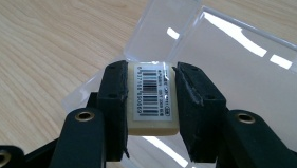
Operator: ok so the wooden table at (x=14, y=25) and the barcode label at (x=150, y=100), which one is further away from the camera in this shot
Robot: the wooden table
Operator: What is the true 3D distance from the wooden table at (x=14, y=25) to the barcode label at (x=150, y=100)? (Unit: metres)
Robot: 0.237 metres
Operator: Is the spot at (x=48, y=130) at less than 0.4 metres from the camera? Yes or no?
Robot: yes
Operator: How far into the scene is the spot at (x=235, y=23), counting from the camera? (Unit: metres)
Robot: 0.185 metres
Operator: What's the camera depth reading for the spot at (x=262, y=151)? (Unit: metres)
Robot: 0.061 metres
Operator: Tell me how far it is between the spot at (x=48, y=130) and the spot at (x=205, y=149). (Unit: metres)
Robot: 0.142 metres
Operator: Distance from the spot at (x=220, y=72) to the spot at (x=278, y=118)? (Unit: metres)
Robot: 0.051 metres
